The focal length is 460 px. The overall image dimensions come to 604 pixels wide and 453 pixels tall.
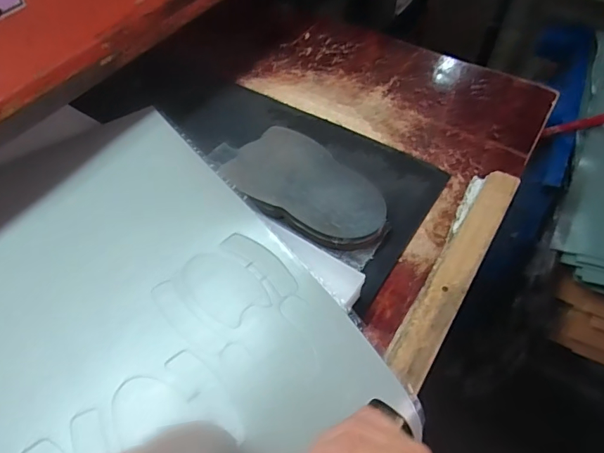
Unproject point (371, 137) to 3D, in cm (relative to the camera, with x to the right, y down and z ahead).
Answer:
(9.2, -11.8, 60.7)

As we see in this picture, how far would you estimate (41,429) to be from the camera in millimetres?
331

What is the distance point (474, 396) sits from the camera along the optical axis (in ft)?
4.51

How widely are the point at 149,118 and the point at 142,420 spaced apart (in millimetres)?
352

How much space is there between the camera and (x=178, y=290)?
15.94 inches

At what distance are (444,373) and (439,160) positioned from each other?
1.06m

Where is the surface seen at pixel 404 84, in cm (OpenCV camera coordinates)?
(15.2, -21.0, 67.7)

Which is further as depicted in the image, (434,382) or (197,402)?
(434,382)

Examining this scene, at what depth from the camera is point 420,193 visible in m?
0.54

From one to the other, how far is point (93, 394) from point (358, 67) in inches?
22.55

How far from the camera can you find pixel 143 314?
1.277 ft

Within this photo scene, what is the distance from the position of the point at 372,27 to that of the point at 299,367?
863 mm

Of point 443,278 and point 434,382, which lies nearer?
point 443,278

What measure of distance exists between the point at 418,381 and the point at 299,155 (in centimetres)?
27.8

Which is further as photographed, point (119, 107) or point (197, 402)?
point (119, 107)

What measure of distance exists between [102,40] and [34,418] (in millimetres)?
379

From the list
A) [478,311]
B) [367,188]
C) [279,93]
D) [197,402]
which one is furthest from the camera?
[478,311]

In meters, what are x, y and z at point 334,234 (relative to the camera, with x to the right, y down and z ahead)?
(0.034, 0.008, 0.478)

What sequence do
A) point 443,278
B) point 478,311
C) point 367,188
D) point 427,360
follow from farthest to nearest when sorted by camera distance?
point 478,311 > point 367,188 > point 443,278 > point 427,360

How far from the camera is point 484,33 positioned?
1.45 m

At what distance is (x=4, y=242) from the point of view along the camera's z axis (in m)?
0.42

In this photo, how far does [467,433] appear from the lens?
1.41m

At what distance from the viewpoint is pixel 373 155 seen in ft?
1.88
